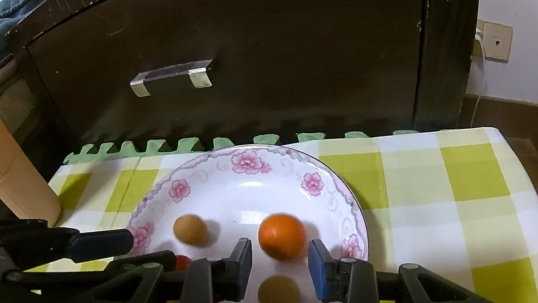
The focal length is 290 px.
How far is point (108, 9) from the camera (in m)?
0.210
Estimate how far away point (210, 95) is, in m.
0.275
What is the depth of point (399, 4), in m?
0.177
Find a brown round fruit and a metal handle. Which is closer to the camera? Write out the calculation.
Brown round fruit: pixel (190, 229), depth ≈ 20.7 cm
Metal handle: pixel (171, 73), depth ≈ 24.3 cm
Comparison: 20.7 < 24.3
Closer: brown round fruit
